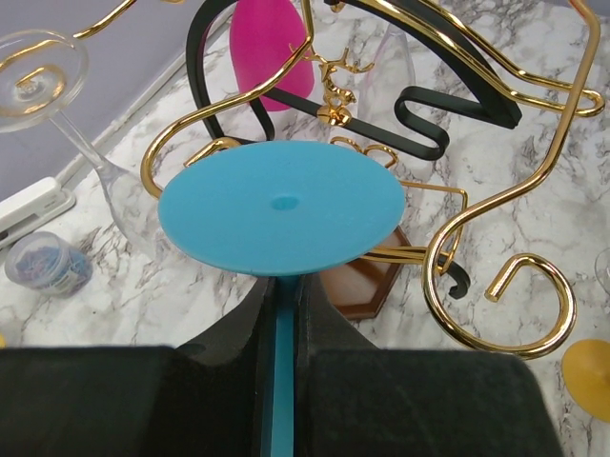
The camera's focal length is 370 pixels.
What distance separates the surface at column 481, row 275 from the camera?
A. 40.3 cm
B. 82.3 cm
A.

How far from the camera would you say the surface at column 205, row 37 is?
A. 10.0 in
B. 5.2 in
A.

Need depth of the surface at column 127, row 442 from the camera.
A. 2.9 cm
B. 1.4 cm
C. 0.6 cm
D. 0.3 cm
A.

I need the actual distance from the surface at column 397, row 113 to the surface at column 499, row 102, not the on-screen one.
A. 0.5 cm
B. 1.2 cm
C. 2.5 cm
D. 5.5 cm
D.

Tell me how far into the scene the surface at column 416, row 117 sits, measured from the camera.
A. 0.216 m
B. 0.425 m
A.

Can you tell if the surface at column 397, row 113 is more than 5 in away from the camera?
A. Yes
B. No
A.

